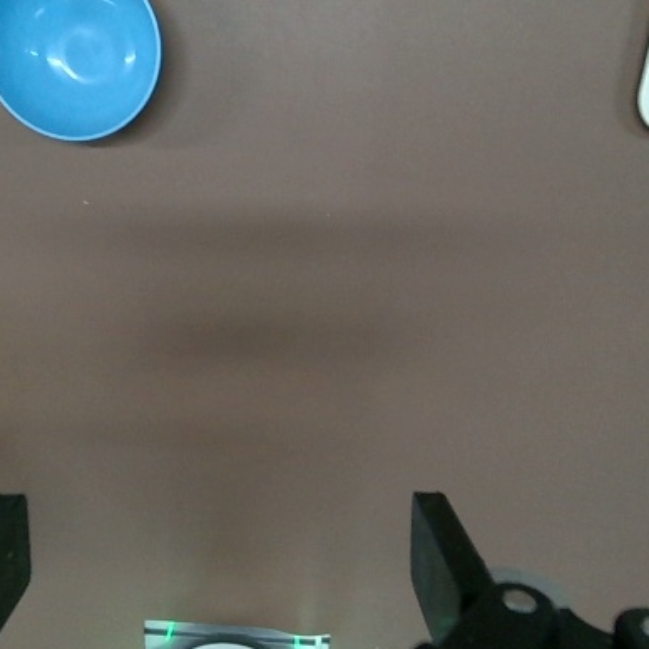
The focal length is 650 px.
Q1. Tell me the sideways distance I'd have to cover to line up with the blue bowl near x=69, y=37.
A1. left by 14 cm

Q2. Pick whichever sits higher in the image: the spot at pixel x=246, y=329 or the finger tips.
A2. the spot at pixel x=246, y=329

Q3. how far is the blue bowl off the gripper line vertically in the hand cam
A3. up by 21 cm

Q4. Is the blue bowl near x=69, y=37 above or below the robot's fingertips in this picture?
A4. above

